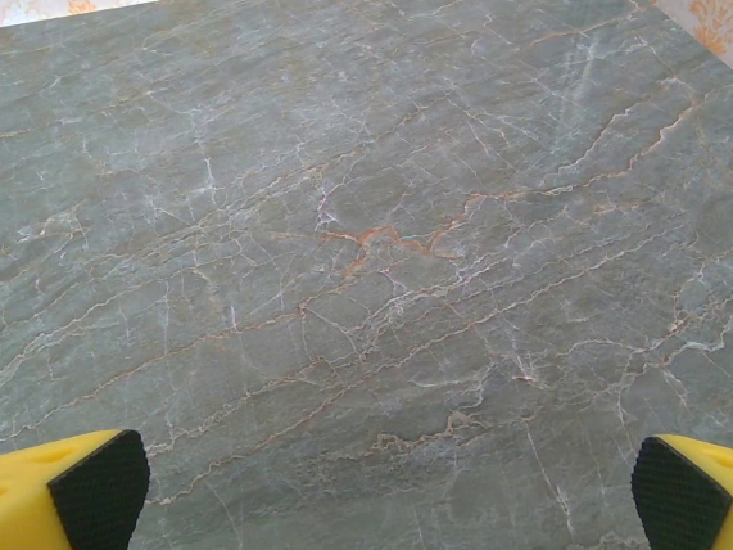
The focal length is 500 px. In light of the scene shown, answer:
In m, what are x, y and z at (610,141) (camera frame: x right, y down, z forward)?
(0.114, -0.062, 0.227)

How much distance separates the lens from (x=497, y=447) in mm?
151

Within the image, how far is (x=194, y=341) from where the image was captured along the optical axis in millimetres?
184

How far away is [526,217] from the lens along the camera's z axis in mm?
204

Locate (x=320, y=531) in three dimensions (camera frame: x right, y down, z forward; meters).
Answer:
(-0.013, 0.072, 0.142)

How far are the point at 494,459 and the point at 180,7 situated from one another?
357 mm

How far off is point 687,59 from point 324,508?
28.8 cm

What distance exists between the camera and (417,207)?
0.213m

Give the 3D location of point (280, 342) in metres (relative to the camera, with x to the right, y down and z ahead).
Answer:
(-0.030, 0.024, 0.180)

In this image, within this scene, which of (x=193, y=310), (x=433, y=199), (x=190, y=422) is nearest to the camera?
(x=190, y=422)

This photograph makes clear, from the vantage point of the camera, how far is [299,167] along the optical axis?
0.236 meters

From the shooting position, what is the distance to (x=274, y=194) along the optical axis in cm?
22.7

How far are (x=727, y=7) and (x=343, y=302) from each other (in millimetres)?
342

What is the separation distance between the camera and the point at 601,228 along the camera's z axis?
0.645 ft

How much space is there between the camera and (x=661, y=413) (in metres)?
0.151

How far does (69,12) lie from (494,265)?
14.67 inches

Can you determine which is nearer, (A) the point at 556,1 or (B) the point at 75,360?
(B) the point at 75,360

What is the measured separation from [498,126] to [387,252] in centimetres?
9.4

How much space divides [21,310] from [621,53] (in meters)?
0.318

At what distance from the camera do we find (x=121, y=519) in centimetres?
8.9

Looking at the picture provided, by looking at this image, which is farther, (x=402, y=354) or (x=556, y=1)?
(x=556, y=1)

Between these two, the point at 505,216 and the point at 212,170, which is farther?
the point at 212,170

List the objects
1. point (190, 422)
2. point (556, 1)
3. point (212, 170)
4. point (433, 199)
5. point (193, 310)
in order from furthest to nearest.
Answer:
point (556, 1)
point (212, 170)
point (433, 199)
point (193, 310)
point (190, 422)
